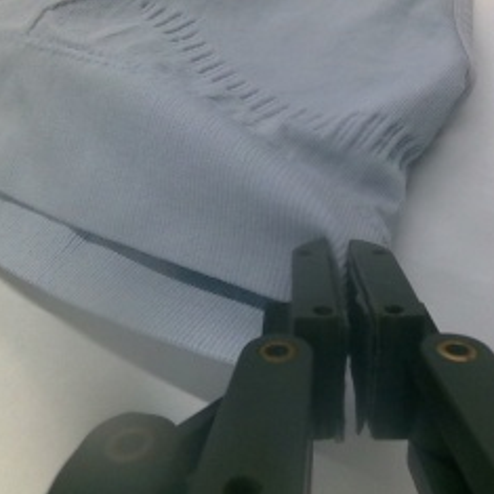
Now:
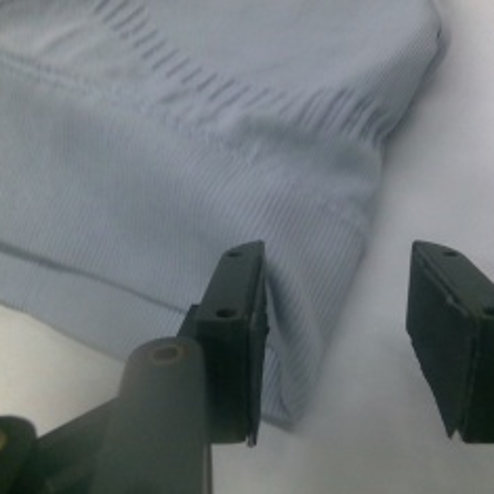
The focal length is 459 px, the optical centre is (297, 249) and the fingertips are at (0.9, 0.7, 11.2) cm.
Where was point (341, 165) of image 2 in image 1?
[368, 181]
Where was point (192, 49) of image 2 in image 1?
[236, 63]
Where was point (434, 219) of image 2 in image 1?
[452, 243]
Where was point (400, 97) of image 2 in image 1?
[428, 127]
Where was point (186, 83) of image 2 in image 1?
[230, 89]
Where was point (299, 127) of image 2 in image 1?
[333, 142]
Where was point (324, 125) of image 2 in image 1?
[356, 143]
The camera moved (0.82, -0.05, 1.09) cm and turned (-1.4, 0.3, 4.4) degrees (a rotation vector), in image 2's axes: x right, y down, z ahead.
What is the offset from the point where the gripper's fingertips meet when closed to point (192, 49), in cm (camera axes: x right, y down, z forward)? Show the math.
Same point in image 1: (236, 63)
Lens distortion: small
With the camera's turn undone = (236, 63) rotated by (1.4, -0.3, -4.4) degrees = (218, 55)
Parallax in x = 218 - 192 = 26 px
Pixels from centre = 218 - 297 = -79 px
Depth = (focal length * move right - pixels from centre * move ahead) / parallax = (459 * 0.82 - (-79) * 1.09) / 26 = (376.38 - (-86.11)) / 26 = 462.49 / 26 = 17.8 cm
Right of the camera = (x - centre x) * depth / focal length = (192 - 297) * 17.8 / 459 = -4.1 cm
Down from the camera = (y - centre y) * depth / focal length = (49 - 249) * 17.8 / 459 = -7.8 cm
Offset = (right, down, depth) - fingertips = (-4.1, -7.8, 17.8) - (0.9, 0.7, 11.2) = (-5.0, -8.5, 6.6) cm
Would closing now pinch that exact spot? no
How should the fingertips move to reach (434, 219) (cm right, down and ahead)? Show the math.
Same point in image 1: (452, 243)
Lens distortion: small
With the camera's turn undone = (452, 243) rotated by (1.4, -0.3, -4.4) degrees = (448, 220)
Parallax in x = 448 - 434 = 14 px
Pixels from centre = 448 - 297 = 151 px
Depth = (focal length * move right - pixels from centre * move ahead) / parallax = (459 * 0.82 - 151 * 1.09) / 14 = (376.38 - 164.59) / 14 = 211.79 / 14 = 15.1 cm
Right of the camera = (x - centre x) * depth / focal length = (434 - 297) * 15.1 / 459 = 4.5 cm
Down from the camera = (y - centre y) * depth / focal length = (219 - 249) * 15.1 / 459 = -1.0 cm
Offset = (right, down, depth) - fingertips = (4.5, -1.0, 15.1) - (0.9, 0.7, 11.2) = (3.6, -1.7, 3.9) cm
Would closing now pinch that exact spot? no
